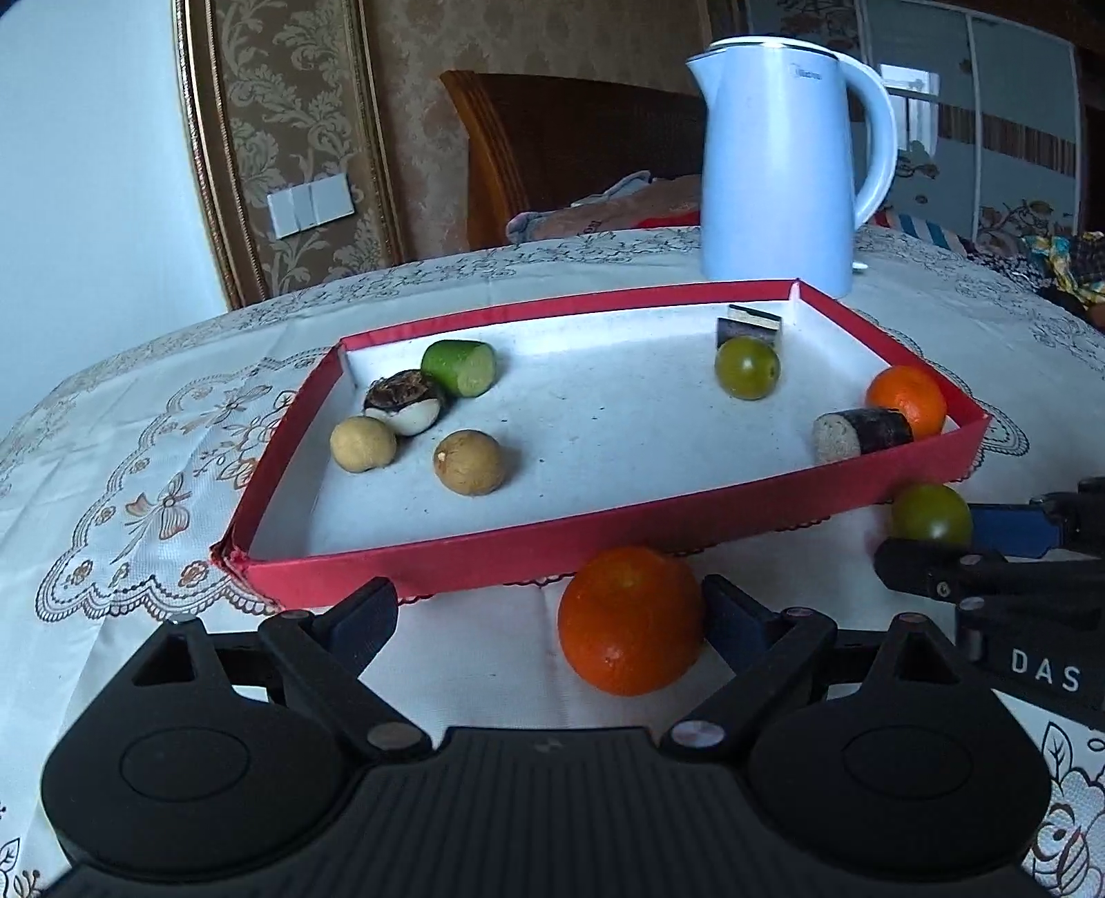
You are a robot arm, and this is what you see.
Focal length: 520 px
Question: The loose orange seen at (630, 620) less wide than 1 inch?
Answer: No.

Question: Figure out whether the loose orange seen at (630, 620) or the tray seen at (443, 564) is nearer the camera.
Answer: The loose orange.

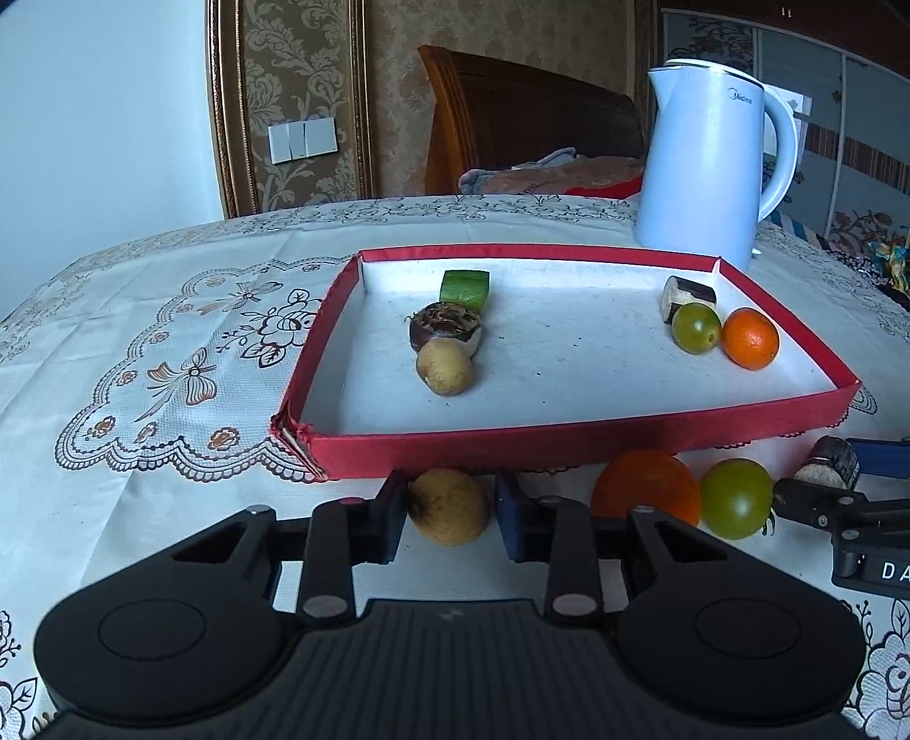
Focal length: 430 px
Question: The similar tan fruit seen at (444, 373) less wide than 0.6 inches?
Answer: No.

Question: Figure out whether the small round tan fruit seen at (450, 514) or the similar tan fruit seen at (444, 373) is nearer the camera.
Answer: The small round tan fruit.

